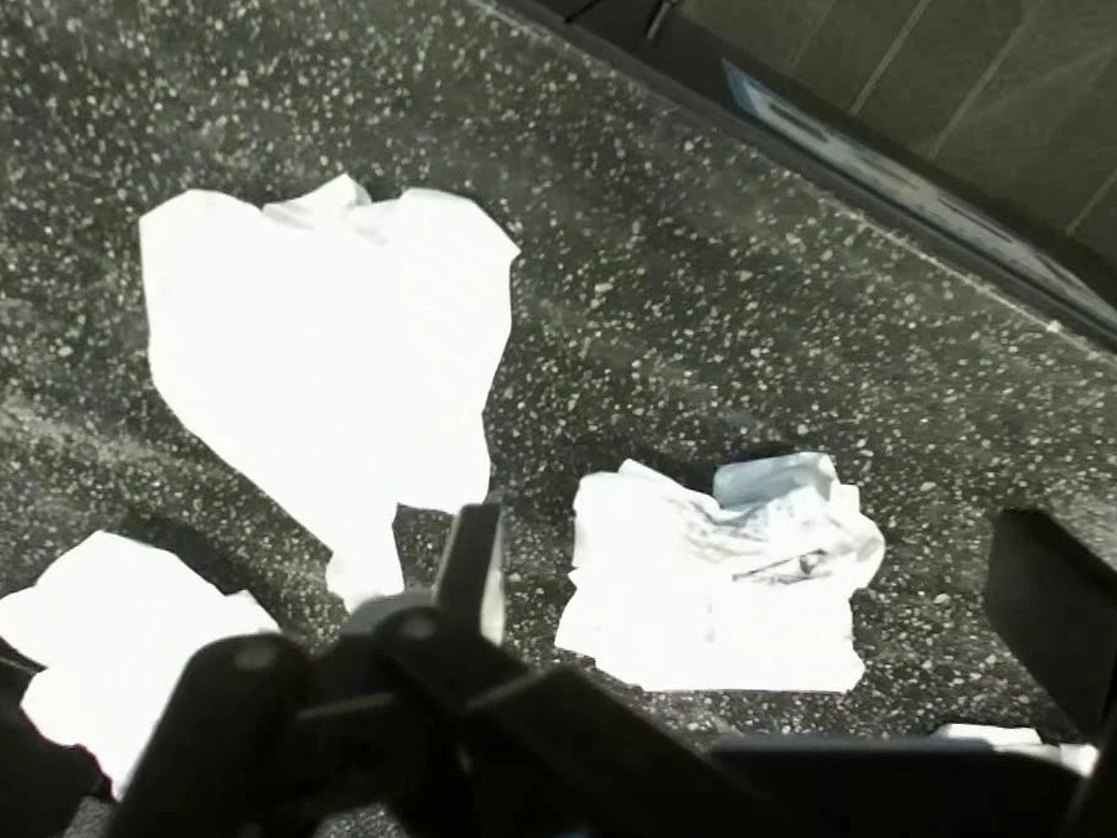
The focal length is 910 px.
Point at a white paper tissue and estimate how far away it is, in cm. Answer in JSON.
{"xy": [118, 614], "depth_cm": 32.0}
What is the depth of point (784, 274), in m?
0.280
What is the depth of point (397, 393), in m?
0.293
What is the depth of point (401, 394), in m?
0.294
